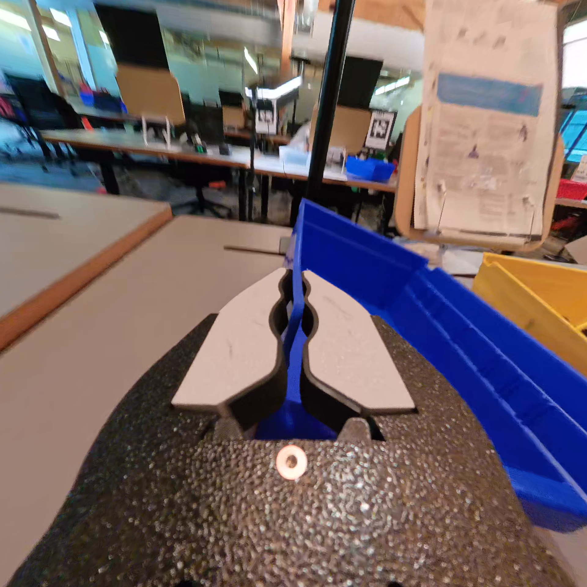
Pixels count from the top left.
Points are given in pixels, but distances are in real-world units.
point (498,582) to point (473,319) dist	27 cm
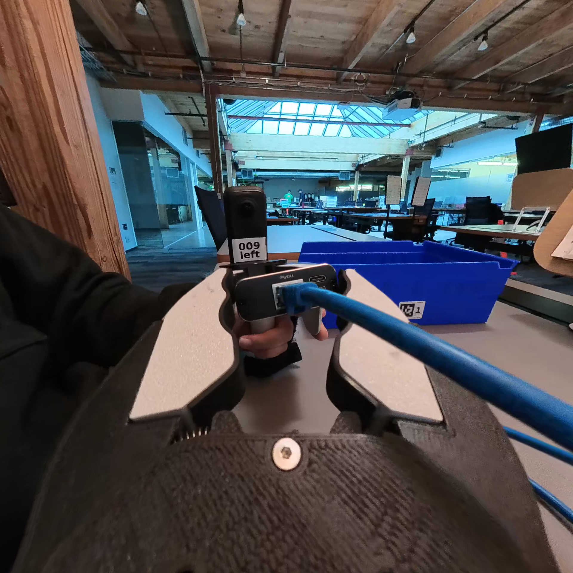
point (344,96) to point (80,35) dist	436 cm
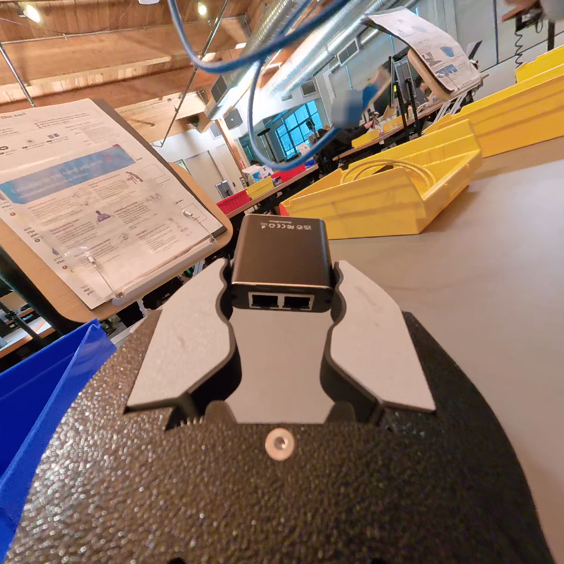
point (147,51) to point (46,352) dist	513 cm
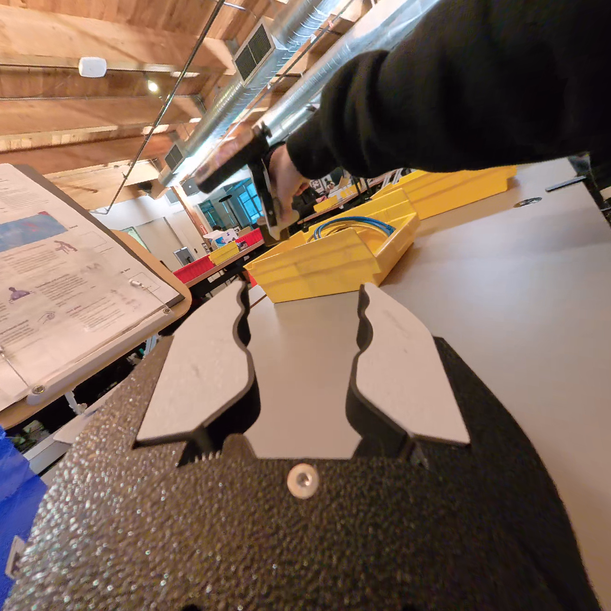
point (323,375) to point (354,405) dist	20 cm
